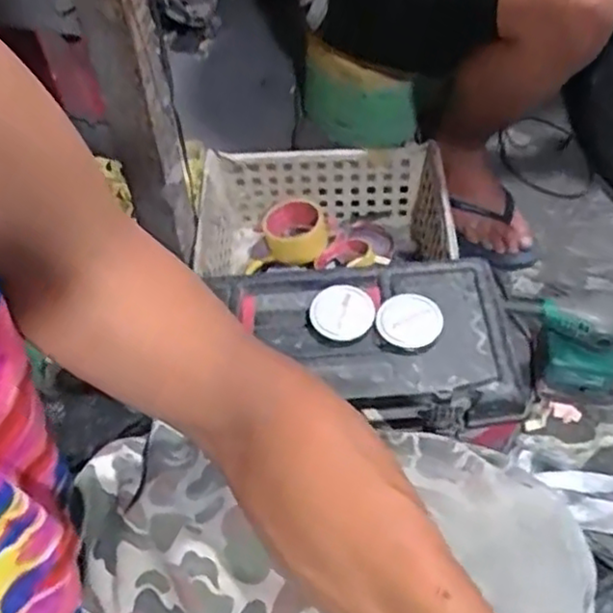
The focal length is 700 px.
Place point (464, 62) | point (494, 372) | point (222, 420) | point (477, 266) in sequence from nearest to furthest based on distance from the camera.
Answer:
1. point (222, 420)
2. point (494, 372)
3. point (477, 266)
4. point (464, 62)

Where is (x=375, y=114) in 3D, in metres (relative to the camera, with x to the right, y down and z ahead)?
(0.117, -0.328, 1.180)

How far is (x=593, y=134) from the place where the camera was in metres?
1.121

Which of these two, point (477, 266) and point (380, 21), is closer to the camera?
point (477, 266)

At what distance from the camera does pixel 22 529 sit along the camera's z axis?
1.008ft

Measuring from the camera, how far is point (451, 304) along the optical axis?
0.741 meters

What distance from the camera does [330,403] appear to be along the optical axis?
1.181 feet

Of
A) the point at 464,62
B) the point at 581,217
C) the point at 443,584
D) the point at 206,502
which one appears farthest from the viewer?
the point at 581,217

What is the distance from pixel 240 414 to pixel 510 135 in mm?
1038

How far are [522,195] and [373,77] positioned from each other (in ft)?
1.048

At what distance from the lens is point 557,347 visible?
869 mm

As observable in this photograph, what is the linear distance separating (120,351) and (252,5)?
1484mm

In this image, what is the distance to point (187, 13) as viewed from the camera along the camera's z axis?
4.239 feet

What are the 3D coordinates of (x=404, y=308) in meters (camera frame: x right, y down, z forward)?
(0.103, 0.003, 0.732)

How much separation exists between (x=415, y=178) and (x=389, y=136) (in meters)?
0.196

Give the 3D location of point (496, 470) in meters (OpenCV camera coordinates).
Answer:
(0.110, 0.095, 0.402)

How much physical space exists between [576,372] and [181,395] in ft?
2.204

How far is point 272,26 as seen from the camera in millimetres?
1532

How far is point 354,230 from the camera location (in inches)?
42.44

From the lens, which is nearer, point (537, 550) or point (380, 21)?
point (537, 550)

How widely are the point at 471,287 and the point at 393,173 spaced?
0.328 m

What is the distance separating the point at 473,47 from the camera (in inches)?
33.12
